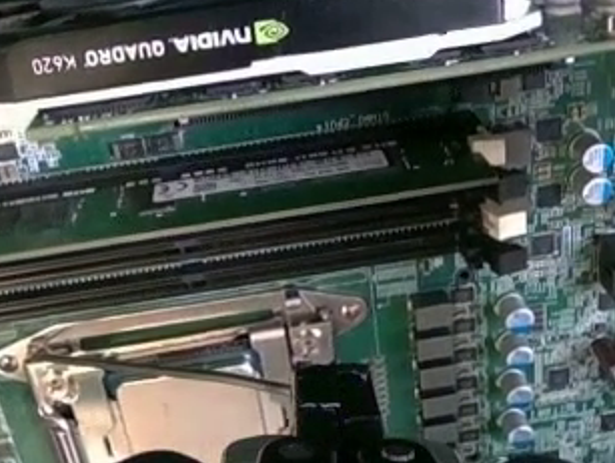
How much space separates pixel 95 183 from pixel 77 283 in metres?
0.03

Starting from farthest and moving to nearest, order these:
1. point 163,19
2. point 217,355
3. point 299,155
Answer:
point 217,355 > point 299,155 > point 163,19

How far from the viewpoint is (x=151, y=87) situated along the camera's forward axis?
0.362ft

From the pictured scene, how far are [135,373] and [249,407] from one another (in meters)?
0.03

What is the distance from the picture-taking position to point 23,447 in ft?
0.75

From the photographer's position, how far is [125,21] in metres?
0.11

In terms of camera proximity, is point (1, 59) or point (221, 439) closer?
point (1, 59)

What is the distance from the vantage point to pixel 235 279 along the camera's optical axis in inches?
8.04

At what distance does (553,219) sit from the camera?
212mm

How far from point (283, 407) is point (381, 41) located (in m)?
0.14

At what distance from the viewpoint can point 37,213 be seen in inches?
6.94

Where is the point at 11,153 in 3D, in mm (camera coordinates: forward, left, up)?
(185, 71, 19)

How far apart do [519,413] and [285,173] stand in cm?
11.3

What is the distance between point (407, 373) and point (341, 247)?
4.9 cm

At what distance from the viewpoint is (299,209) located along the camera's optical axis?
16.5 cm

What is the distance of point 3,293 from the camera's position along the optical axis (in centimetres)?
20.4

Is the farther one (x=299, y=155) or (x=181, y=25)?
(x=299, y=155)

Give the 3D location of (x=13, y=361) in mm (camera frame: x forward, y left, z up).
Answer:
(215, 80, -35)

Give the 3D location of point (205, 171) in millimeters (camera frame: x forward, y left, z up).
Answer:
(185, 24, 14)

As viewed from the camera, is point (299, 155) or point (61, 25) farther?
point (299, 155)

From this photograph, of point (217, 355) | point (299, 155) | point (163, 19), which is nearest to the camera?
point (163, 19)

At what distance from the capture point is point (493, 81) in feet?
0.63

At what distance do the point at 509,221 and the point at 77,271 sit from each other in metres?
0.11
